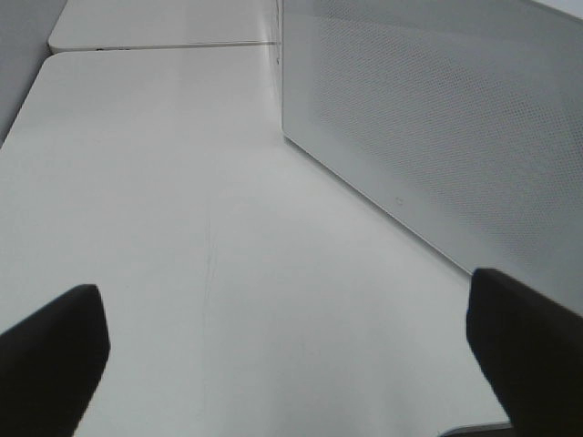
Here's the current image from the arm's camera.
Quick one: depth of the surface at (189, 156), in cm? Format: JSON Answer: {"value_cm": 53.6}
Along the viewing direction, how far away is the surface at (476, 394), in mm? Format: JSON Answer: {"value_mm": 352}
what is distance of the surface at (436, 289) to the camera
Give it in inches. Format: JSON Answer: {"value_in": 16.3}
